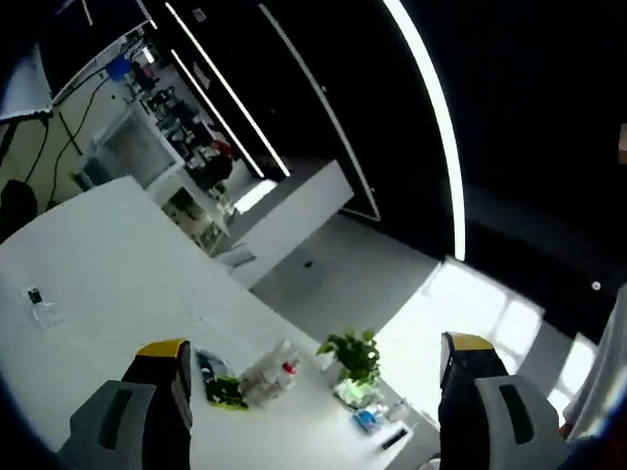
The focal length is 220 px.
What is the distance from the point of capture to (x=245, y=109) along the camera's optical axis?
4.109 meters

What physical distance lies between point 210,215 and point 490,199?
319.6cm

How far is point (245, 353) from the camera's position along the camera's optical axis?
589mm

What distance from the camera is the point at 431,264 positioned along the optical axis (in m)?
2.766

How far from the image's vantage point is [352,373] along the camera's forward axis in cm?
95.1

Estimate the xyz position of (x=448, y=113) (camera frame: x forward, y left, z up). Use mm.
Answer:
(1198, -982, 889)

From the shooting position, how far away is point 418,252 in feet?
9.856

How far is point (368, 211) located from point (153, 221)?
139.43 inches

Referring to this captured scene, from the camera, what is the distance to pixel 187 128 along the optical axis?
4.065m

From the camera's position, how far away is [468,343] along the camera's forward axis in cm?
7.8

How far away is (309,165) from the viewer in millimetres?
3383

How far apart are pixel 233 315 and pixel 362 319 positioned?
7.490ft

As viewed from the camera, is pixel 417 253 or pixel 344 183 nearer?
pixel 417 253

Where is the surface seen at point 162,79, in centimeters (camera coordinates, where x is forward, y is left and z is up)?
(351.8, 387.2, 400.8)

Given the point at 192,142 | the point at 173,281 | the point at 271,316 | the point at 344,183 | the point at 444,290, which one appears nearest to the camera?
the point at 173,281

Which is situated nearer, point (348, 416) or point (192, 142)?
point (348, 416)

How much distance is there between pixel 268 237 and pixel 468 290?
280.7 cm

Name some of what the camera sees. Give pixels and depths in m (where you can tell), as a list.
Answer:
- potted plant [353, 364]: 1.003 m
- small clear packet [39, 305]
